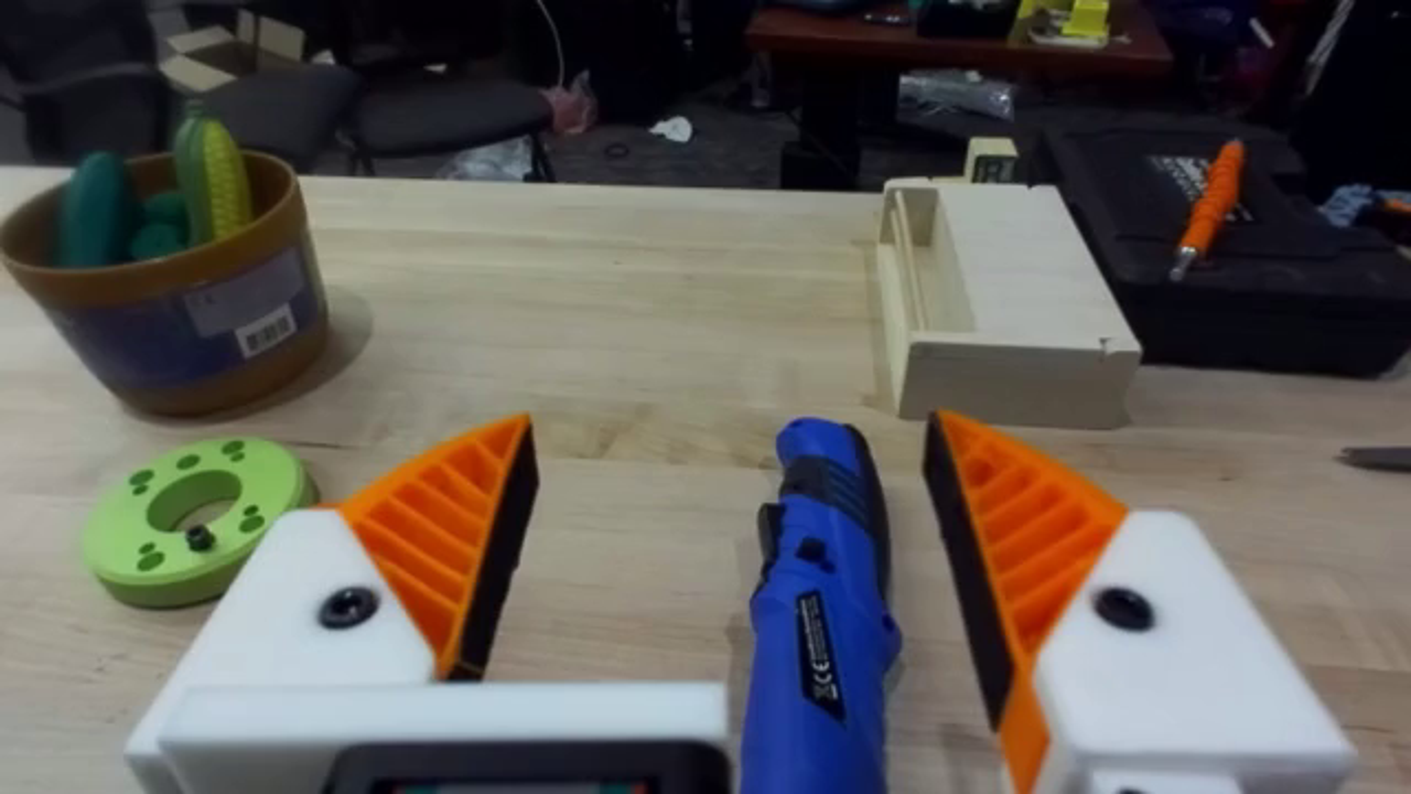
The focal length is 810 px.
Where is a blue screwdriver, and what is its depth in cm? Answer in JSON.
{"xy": [823, 596], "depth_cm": 29.1}
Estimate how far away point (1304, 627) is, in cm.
32.9
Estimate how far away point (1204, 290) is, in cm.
42.3
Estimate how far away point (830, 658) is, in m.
0.27
